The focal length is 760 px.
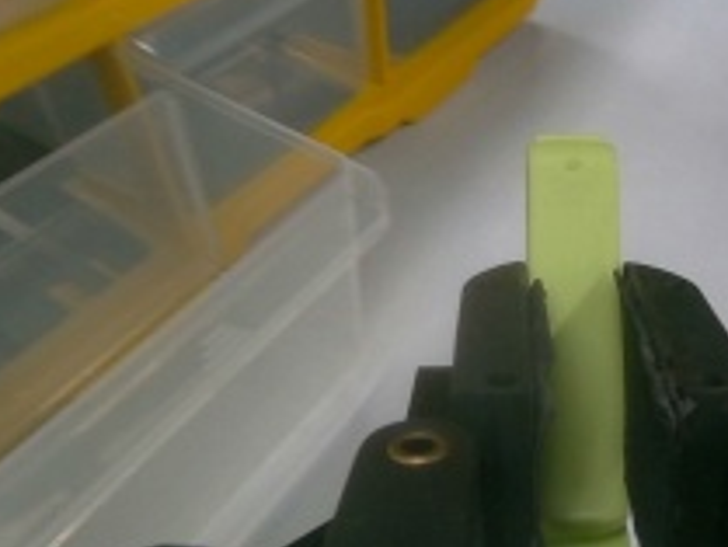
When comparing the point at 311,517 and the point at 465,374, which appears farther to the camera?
the point at 311,517

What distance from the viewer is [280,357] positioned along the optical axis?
0.210 m

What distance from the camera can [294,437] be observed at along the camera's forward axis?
262 millimetres

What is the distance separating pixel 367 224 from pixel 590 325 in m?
0.117

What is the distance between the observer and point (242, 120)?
21.3cm

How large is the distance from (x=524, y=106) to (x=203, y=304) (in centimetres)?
25.8

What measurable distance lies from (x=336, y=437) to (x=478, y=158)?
0.514ft

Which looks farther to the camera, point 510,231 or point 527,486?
point 510,231

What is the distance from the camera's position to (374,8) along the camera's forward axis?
1.075ft

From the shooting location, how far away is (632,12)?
1.436ft

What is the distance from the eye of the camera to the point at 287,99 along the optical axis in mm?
315

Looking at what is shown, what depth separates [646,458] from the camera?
0.075 metres

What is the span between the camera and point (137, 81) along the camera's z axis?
24.3cm

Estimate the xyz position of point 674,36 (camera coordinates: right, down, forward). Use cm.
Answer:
(18.0, -13.9, 41.9)

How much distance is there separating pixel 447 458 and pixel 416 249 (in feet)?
0.823

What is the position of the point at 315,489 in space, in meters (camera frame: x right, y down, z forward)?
(-0.015, 0.069, 0.248)

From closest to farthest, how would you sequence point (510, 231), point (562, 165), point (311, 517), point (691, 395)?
point (691, 395) < point (562, 165) < point (311, 517) < point (510, 231)

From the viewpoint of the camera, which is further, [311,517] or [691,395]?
[311,517]

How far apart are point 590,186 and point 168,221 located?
18.7cm

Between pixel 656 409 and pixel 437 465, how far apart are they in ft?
0.078

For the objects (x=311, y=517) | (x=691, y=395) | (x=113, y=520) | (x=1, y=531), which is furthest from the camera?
(x=311, y=517)

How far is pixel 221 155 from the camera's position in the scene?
0.231 metres

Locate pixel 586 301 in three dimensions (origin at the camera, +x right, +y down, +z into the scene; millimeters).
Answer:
(26, 3, 85)
